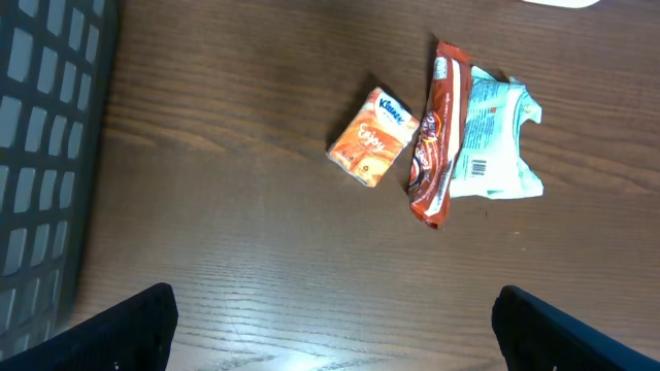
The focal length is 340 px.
* **the brown snack bar seen at (443, 123) major axis length:** 16.2 centimetres.
* **depth to the brown snack bar seen at (443, 123):** 29.7 centimetres.
* **the brown snack bar seen at (443, 123) width across:** 3.8 centimetres.
